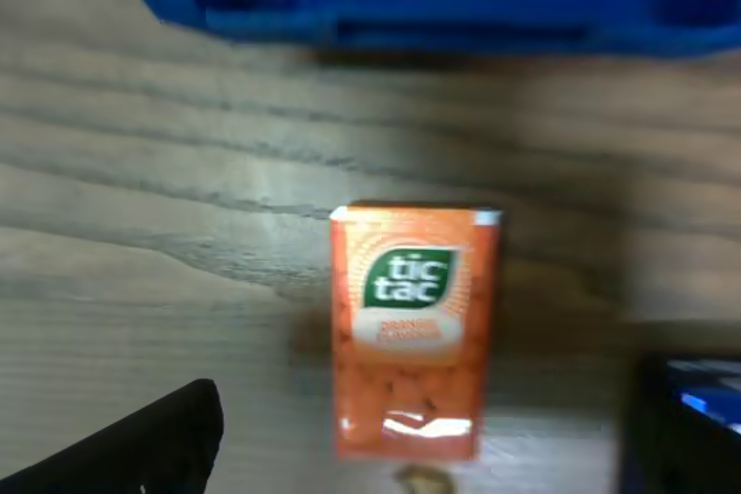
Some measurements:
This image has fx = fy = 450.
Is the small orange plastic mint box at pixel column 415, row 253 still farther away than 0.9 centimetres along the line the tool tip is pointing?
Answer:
Yep
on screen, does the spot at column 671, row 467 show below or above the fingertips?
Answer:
Below
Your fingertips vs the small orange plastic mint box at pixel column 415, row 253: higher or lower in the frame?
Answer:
Lower
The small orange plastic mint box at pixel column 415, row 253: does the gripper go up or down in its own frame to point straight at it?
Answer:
Up
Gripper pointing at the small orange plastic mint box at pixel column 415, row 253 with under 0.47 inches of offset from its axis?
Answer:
Nope
